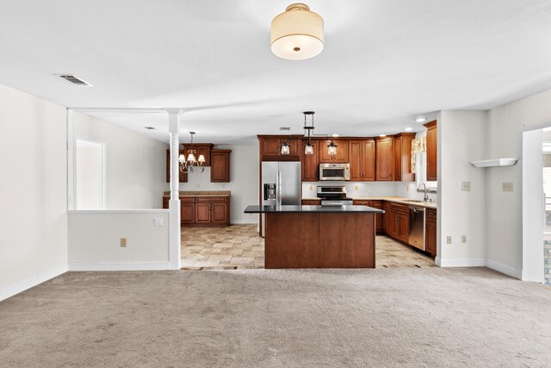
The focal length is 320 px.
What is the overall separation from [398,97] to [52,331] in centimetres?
445

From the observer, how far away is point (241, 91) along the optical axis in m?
3.80

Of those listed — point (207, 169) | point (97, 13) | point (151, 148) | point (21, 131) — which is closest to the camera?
point (97, 13)

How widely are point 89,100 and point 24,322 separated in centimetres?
271

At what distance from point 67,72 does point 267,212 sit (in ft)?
9.22

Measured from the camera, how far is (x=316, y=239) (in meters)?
4.76

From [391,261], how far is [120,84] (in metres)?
4.57

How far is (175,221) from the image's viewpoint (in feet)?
15.5

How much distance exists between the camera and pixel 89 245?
471cm

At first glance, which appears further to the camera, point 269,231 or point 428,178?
point 428,178

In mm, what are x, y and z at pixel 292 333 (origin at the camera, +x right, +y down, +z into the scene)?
(143, 1270, 2730)

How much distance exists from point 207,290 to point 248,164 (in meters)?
5.79

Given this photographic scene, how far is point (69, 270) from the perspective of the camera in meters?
4.67

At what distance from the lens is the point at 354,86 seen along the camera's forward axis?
3.61m

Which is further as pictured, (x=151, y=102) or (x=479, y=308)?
(x=151, y=102)

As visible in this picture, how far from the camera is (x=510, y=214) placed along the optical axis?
4426mm

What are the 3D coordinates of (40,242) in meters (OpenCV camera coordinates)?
(-3.04, 0.76, 4.14)

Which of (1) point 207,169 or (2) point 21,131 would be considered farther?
(1) point 207,169

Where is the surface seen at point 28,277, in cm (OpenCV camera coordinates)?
(-302, 115, 393)

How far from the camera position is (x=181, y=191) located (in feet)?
30.3

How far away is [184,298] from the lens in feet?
11.6

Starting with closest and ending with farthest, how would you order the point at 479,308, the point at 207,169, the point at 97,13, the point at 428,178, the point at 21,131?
the point at 97,13 → the point at 479,308 → the point at 21,131 → the point at 428,178 → the point at 207,169

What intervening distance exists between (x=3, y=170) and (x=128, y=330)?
7.88ft
